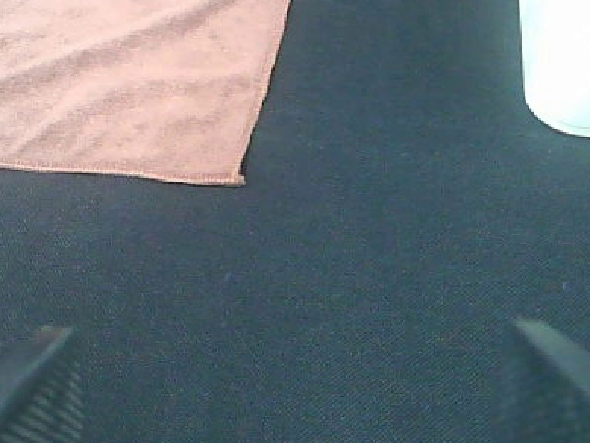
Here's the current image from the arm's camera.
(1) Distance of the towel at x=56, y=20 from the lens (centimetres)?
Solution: From the lens, the towel at x=56, y=20 is about 54.4 centimetres away.
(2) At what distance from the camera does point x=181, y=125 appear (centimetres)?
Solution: Seen from the camera, point x=181, y=125 lies at a depth of 48.2 centimetres.
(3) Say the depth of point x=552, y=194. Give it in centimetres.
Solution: Point x=552, y=194 appears at a camera distance of 44.7 centimetres.
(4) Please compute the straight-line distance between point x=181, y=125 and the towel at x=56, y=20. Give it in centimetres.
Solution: The segment joining point x=181, y=125 and the towel at x=56, y=20 has a length of 14.4 centimetres.
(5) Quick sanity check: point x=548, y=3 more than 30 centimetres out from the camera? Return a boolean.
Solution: true
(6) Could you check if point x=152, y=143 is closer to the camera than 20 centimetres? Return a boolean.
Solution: false
